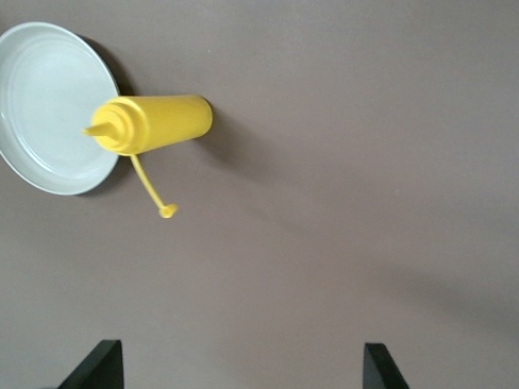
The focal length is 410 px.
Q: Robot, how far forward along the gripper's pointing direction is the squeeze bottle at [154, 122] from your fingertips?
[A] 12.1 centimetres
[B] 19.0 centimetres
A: [B]
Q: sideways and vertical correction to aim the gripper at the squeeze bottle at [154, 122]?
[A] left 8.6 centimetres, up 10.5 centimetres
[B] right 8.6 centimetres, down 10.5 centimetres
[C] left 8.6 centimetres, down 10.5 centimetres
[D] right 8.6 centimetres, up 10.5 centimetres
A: [A]
